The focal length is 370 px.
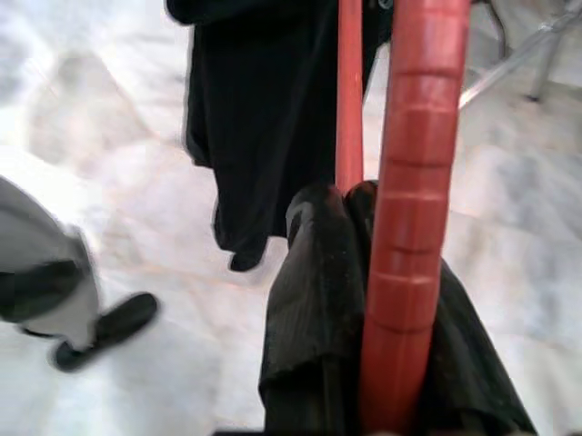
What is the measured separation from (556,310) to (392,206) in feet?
3.327

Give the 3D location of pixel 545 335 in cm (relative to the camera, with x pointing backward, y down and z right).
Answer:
(-82.6, 27.6, 56.9)

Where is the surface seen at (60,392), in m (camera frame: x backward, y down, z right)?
(-0.617, 0.302, -0.388)

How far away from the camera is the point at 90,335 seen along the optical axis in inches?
23.77

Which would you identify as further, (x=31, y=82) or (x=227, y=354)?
(x=31, y=82)

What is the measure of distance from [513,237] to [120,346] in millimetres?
911

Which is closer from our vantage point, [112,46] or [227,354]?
[227,354]

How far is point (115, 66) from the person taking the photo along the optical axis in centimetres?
95.3

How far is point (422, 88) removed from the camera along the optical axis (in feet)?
0.201

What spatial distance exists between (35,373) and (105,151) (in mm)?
471

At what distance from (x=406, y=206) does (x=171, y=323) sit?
70.8 cm

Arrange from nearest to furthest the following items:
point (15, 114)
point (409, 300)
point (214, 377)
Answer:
point (409, 300)
point (214, 377)
point (15, 114)

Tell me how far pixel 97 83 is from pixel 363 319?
1054mm

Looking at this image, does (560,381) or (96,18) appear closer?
(560,381)

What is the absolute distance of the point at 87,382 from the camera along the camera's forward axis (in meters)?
0.628

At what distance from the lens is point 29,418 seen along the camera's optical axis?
0.598 meters

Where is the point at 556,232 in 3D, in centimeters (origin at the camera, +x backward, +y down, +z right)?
(-93.8, 5.1, 67.7)

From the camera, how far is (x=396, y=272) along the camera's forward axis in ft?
0.197

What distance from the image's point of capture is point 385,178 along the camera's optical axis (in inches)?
2.58

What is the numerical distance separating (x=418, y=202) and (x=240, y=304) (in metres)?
0.702

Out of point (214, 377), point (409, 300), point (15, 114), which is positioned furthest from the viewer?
point (15, 114)

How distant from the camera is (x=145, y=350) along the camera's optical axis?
0.664 metres

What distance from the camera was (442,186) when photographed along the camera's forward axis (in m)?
0.064
